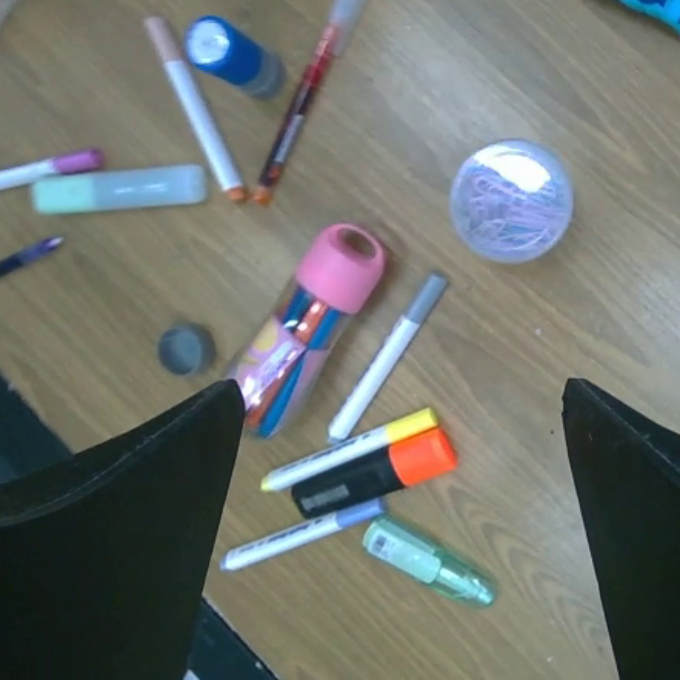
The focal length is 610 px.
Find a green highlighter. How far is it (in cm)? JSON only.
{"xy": [391, 540], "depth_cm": 36.3}
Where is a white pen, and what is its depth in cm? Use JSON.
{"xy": [408, 325], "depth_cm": 35.1}
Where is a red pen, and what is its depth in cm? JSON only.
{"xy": [346, 10], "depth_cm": 34.0}
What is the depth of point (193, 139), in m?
0.38
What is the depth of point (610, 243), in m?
0.33
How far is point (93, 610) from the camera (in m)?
0.08
